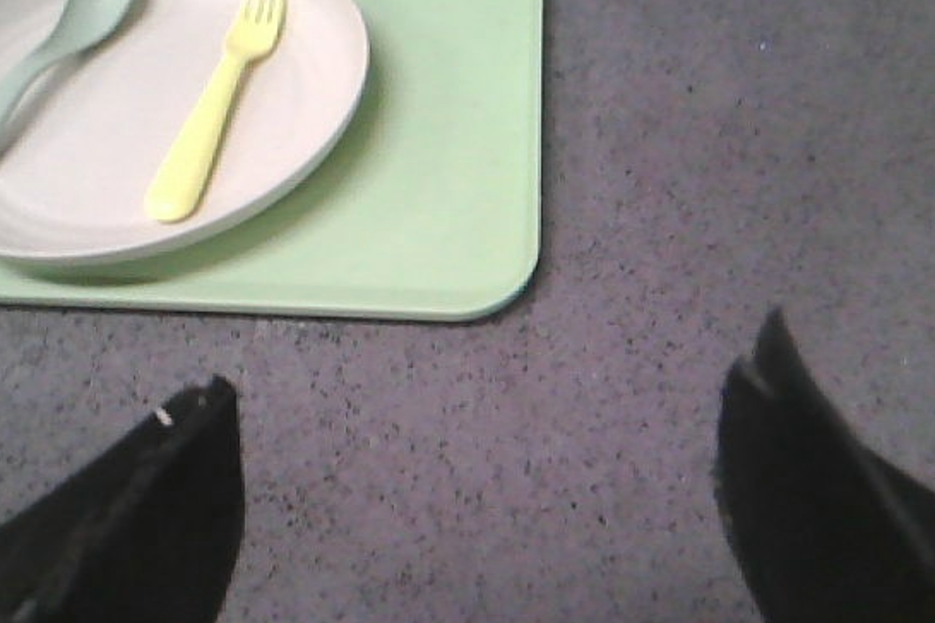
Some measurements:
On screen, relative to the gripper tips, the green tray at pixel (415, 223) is higher.
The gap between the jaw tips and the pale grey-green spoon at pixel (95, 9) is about 40.8 cm.
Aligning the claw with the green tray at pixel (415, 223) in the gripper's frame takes 2.2 cm to the left and 6.2 cm down.
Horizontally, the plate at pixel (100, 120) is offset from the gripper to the left.
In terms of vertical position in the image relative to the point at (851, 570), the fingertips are further up.
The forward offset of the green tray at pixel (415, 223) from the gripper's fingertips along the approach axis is 24.2 cm.
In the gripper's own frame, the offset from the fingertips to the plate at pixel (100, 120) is 17.7 cm to the left, 3.2 cm down and 30.2 cm forward.
